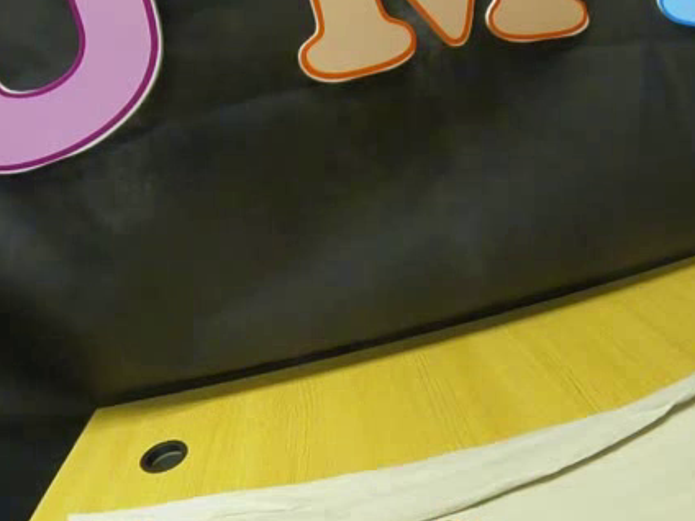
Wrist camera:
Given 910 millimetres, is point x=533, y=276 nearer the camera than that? Yes.
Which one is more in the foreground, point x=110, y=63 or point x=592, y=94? Point x=110, y=63.
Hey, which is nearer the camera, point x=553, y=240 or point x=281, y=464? Point x=281, y=464.
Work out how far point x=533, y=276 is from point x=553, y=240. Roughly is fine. Approx. 50 millimetres.
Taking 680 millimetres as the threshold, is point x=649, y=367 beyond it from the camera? No.
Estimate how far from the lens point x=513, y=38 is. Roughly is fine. Approx. 449 millimetres.
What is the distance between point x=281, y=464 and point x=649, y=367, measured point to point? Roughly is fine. Approx. 349 millimetres.
